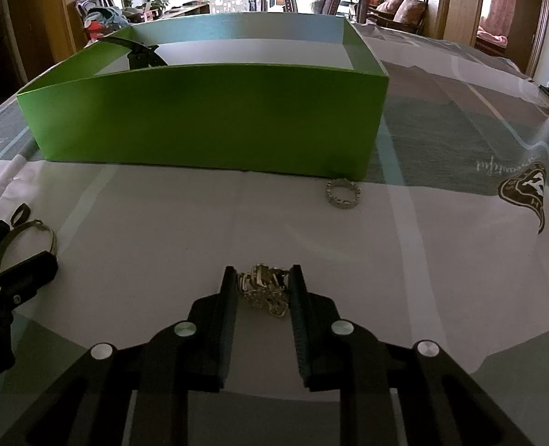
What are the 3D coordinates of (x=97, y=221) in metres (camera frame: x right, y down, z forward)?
(-0.112, 0.001, 0.155)

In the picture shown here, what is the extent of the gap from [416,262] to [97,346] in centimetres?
14.9

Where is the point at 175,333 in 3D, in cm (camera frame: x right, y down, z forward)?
(-2.8, 3.3, 7.5)

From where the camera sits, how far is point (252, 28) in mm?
274

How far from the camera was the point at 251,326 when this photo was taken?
0.120 meters

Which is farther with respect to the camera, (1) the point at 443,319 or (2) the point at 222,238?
(2) the point at 222,238

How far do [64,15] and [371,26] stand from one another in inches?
127.76

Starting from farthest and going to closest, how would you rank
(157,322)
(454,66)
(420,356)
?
1. (454,66)
2. (157,322)
3. (420,356)

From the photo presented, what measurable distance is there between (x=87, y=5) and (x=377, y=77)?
3588mm

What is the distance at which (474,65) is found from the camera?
1.209 ft

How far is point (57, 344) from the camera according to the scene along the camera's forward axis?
0.103 m

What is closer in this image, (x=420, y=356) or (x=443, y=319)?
(x=420, y=356)

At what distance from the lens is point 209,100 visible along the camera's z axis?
5.71 inches

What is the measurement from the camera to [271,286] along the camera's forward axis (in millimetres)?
114

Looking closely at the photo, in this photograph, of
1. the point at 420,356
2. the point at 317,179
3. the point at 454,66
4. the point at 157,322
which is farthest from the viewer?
the point at 454,66

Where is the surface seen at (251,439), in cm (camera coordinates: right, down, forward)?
(-0.8, 8.5, 8.8)

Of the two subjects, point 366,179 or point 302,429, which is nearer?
point 302,429

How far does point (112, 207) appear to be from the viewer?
16.3 cm

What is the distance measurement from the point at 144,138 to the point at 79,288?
0.345ft

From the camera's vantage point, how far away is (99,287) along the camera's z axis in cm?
12.7

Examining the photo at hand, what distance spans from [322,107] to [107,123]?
142 mm

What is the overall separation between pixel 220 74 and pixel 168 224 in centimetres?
8.9

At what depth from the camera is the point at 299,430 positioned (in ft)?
0.296
